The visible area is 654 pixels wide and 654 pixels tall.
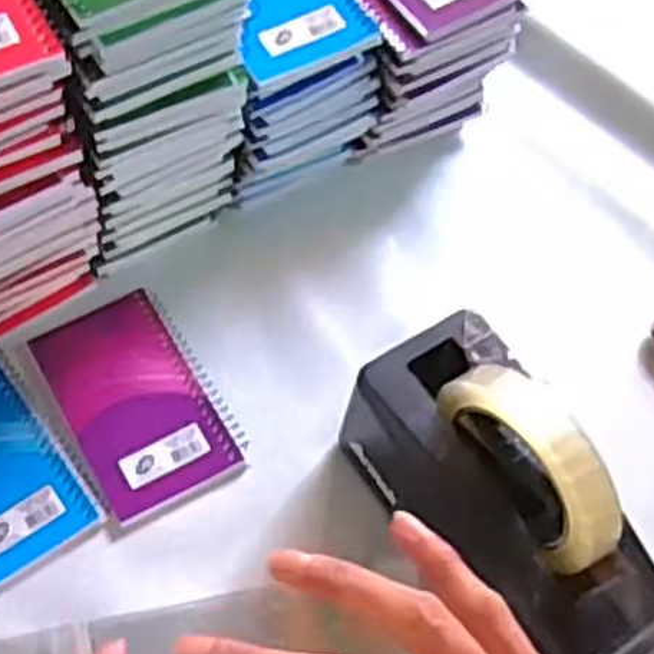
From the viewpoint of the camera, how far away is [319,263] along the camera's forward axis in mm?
628

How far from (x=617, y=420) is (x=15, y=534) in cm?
35.9

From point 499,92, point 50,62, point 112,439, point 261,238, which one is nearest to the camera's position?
point 50,62

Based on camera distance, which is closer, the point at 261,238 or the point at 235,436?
the point at 235,436

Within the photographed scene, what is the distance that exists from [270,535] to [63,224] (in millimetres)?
211

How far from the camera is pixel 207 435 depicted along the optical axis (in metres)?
0.562

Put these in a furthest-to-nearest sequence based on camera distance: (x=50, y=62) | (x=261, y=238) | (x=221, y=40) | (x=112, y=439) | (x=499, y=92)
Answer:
(x=499, y=92) > (x=261, y=238) > (x=112, y=439) > (x=221, y=40) > (x=50, y=62)

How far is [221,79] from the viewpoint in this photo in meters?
0.513

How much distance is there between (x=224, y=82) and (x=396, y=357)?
0.558ft

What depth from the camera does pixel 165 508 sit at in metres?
0.542

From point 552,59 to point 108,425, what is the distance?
1.377 feet

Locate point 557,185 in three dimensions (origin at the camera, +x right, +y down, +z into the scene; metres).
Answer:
(0.154, -0.096, 0.694)

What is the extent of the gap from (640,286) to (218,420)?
11.25 inches

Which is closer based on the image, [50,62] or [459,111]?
[50,62]

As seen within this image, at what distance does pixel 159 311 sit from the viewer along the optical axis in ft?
1.964

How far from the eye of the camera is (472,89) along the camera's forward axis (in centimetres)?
68.0

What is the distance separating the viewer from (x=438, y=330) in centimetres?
51.5

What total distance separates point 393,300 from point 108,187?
0.195 m

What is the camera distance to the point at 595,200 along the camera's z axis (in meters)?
0.689

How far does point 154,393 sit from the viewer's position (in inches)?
22.50

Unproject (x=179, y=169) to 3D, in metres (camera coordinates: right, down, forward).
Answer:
(-0.086, -0.092, 0.568)

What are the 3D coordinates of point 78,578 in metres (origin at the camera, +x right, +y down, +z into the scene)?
(-0.134, 0.136, 0.512)

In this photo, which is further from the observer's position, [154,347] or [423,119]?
[423,119]
